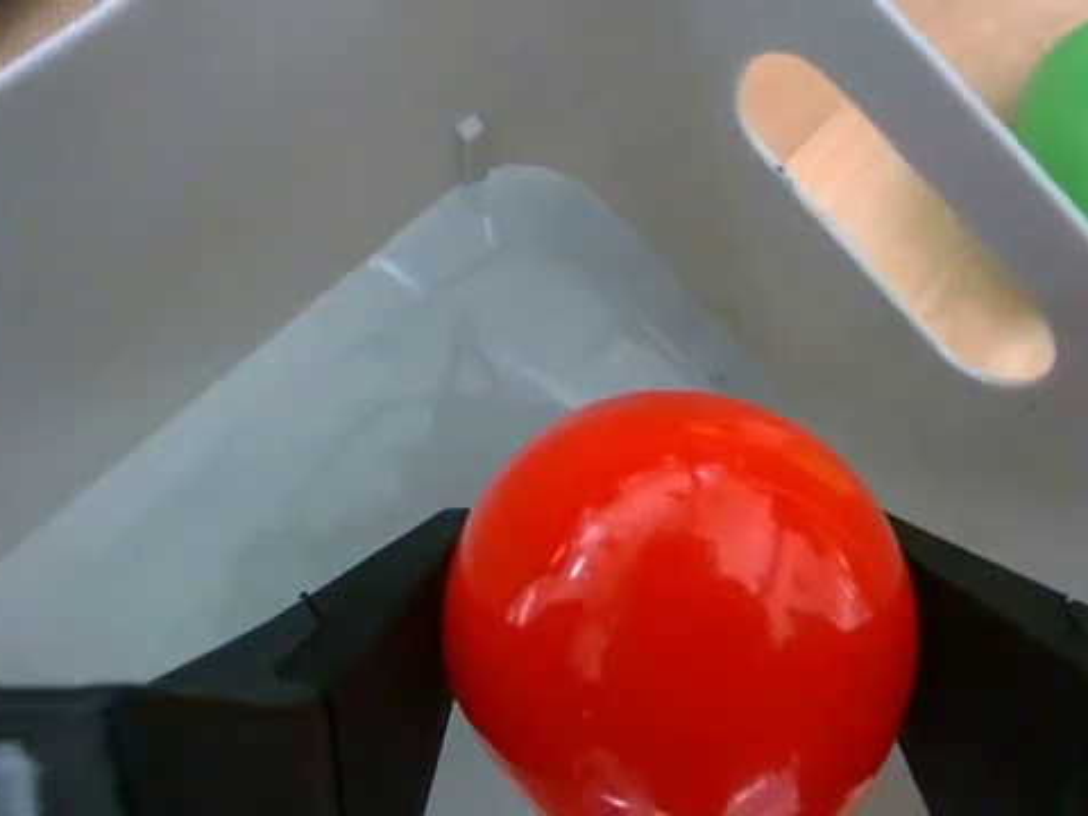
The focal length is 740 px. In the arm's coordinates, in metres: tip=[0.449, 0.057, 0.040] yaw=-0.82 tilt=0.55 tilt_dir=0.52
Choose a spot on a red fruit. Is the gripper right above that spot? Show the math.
Red fruit: at (681, 601)
Going straight down, the gripper lands at: (655, 536)
Offset right in the picture ≈ -0.007 m (measured parallel to the ground, though from here the point appears right of the landing spot)
Offset up in the picture ≈ -0.006 m
Picture right, in the arm's axes = (cos(yaw), sin(yaw)) = (cos(-0.82), sin(-0.82)) = (0.682, -0.731)
Picture up, in the arm's axes = (-sin(yaw), cos(yaw)) = (0.731, 0.682)
Move = offset right × picture right + offset up × picture up = -0.007 × (0.682, -0.731) + (-0.006) × (0.731, 0.682) = (-0.009, 0.001) m
Goal = tip + move = (0.449, 0.057) + (-0.009, 0.001) = (0.440, 0.058) m
Length of the move = √((-0.009)² + 0.001²) = 0.009 m
Lined up (within 0.02 m)? 0.009 < 0.02, so yes
